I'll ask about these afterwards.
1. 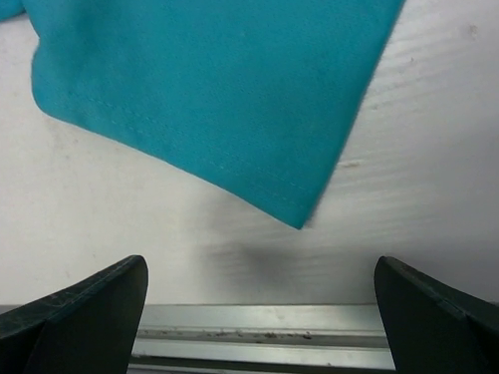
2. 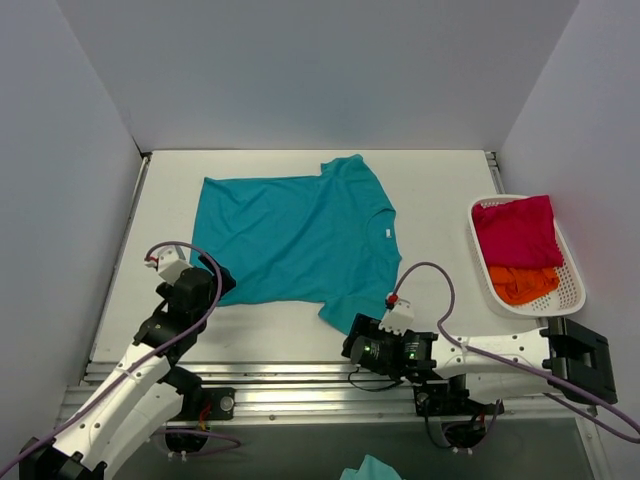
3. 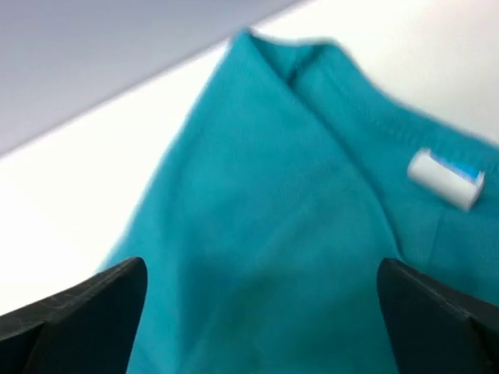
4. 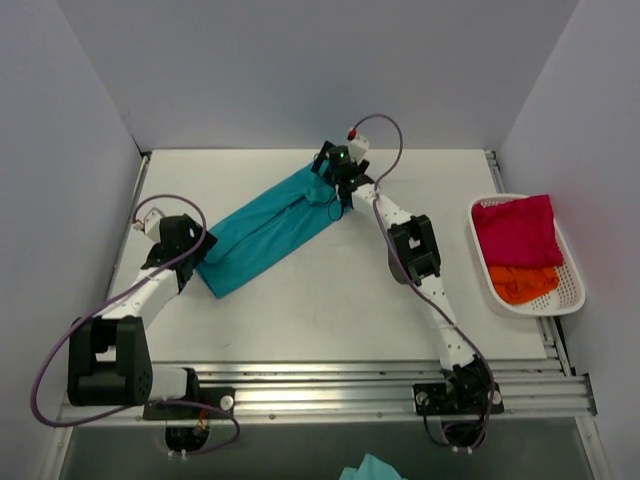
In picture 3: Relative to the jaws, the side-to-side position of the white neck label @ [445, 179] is 2.9 inches right.
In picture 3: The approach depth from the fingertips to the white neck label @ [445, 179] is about 0.9 inches.
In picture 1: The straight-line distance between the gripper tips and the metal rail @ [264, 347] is 2.2 inches.
